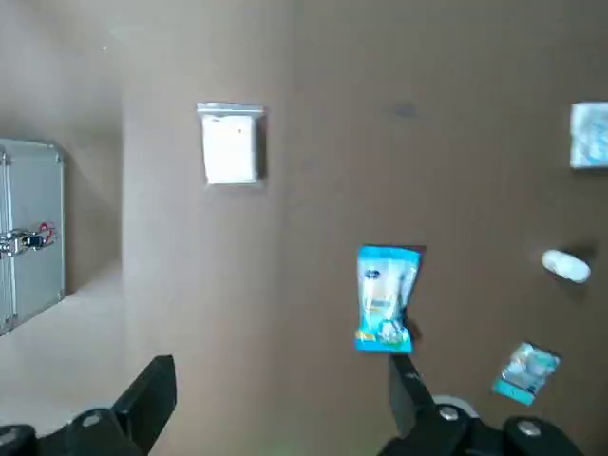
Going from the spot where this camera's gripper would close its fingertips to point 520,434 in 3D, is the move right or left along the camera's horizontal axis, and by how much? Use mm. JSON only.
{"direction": "right", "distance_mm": 60}

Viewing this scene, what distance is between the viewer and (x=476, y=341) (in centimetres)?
60.8

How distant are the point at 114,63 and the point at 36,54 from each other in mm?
113

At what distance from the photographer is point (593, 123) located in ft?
1.721

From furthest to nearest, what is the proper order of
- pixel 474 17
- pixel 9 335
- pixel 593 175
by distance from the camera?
pixel 9 335 → pixel 593 175 → pixel 474 17

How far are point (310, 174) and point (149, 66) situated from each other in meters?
0.279

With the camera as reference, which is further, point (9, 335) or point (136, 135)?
point (9, 335)

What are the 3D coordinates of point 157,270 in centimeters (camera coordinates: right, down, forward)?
(-23.9, 6.6, 59.2)

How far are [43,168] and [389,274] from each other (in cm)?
52.7

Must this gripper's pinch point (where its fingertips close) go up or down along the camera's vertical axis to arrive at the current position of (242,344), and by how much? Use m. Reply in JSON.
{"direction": "down", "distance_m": 0.138}

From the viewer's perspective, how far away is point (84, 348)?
2.044 ft

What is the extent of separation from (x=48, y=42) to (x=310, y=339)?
23.42 inches

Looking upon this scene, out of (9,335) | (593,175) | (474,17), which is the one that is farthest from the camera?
(9,335)

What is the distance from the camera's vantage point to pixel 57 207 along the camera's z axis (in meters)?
0.551

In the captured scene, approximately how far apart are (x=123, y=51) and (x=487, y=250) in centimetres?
62.1

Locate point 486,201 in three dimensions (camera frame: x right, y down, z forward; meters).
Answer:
(0.278, -0.042, 0.560)

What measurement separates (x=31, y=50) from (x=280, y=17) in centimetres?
36.2

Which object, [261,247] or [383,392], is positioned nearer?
[261,247]

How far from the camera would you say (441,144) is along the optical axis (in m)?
0.544

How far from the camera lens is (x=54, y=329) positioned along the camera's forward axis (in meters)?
0.616

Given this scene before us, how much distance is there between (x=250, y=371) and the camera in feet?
2.056

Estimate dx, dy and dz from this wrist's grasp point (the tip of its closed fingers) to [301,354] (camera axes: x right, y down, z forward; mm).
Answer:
(2, 156, 463)

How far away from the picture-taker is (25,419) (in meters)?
0.653

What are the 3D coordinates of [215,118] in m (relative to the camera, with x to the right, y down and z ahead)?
(-0.130, -0.161, 0.531)

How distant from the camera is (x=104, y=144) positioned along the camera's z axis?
0.553m

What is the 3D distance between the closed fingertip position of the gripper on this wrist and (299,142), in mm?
433
